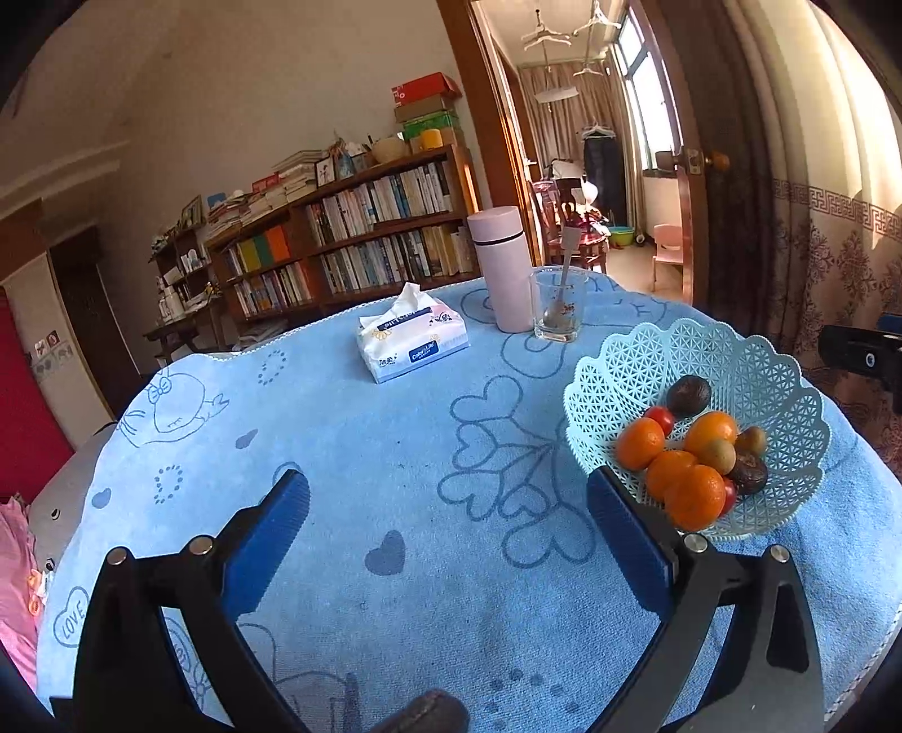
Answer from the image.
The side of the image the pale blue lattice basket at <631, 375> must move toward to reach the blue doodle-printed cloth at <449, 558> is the left.
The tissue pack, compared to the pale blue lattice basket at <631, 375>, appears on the left side in the image.
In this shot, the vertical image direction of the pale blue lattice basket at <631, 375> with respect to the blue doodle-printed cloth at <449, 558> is up.
